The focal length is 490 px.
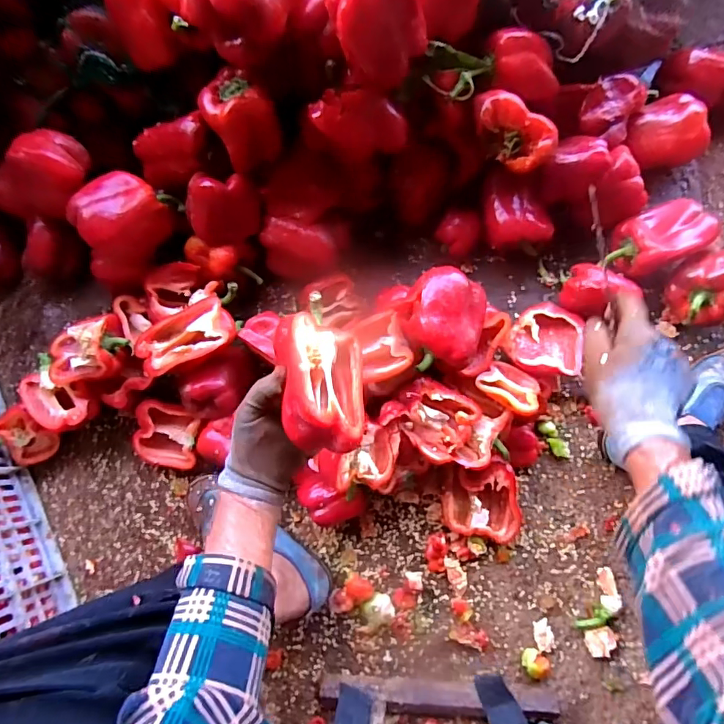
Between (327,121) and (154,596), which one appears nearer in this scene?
(154,596)

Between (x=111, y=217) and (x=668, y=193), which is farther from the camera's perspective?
(x=668, y=193)

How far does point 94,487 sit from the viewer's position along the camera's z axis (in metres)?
0.706

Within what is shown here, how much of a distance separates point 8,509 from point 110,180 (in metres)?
0.452

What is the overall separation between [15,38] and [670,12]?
821 millimetres

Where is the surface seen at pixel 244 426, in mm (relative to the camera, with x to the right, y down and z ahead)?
(-105, 58, 437)

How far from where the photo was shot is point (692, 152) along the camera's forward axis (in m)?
0.661

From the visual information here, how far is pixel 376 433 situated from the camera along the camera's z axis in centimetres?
59.9

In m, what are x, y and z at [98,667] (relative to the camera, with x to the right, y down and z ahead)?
(-0.205, 0.238, 0.380)

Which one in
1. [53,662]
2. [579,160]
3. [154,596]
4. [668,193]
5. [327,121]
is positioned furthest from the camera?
[668,193]

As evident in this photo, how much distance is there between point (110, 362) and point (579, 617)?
0.690 metres

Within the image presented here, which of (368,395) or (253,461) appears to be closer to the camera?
(253,461)

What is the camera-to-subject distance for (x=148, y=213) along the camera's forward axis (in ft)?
1.983

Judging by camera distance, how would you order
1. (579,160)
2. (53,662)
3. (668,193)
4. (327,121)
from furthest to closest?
(668,193) > (579,160) > (327,121) > (53,662)

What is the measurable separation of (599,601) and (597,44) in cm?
68.9

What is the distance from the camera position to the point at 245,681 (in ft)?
1.180

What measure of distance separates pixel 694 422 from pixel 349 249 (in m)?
0.495

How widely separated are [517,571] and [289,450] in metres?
0.393

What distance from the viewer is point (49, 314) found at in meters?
0.737

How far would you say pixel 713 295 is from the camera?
616 mm

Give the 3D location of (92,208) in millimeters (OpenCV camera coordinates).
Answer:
(-324, -184, 586)

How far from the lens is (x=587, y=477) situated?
26.24 inches

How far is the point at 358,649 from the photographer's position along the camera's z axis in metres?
0.652
